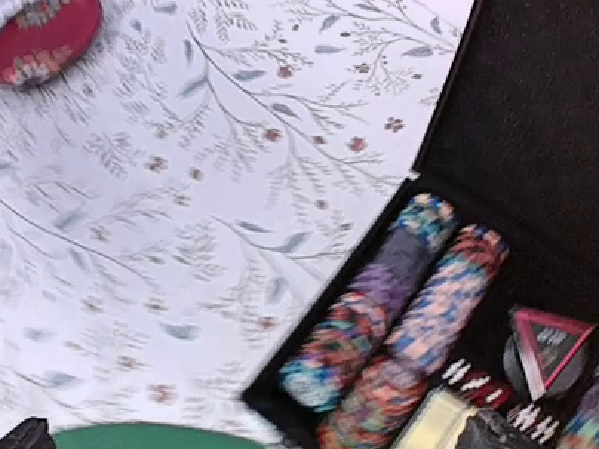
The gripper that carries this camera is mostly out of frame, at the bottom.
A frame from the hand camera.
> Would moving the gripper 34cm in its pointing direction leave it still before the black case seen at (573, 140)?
no
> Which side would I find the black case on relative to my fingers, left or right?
right
